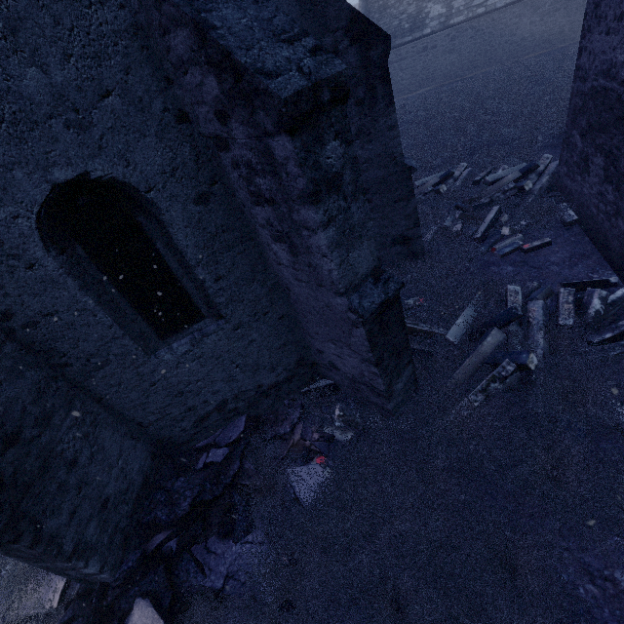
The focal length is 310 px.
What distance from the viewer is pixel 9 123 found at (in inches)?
90.4

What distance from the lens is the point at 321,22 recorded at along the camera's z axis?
13.7 ft

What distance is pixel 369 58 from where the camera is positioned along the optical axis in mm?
4457

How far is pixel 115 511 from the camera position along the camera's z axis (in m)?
3.49

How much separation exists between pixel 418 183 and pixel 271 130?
26.5ft

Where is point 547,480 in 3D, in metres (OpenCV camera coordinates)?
(2.50, 1.79, 3.31)

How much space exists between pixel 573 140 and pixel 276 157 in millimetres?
7090

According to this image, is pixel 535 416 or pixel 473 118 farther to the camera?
pixel 473 118

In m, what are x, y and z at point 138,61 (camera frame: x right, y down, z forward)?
(-1.32, -1.91, 2.39)

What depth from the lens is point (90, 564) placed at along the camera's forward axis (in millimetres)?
3092

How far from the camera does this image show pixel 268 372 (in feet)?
14.7

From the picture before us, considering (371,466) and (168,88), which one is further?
(371,466)

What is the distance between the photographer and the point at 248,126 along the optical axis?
233cm

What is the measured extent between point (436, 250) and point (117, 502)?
6.79 m

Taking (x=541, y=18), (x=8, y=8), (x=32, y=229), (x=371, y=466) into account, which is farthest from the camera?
(x=541, y=18)

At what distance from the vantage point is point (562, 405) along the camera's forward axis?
11.9ft

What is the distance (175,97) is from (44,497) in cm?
373

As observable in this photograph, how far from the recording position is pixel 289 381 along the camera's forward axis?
4.74 metres

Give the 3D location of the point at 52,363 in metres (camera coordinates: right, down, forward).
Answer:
(-2.73, 0.54, 3.28)

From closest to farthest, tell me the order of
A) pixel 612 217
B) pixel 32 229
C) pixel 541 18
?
pixel 32 229, pixel 612 217, pixel 541 18

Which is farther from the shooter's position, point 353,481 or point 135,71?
point 353,481

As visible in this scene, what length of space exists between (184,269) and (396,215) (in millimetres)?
4181

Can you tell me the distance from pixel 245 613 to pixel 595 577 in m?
3.34
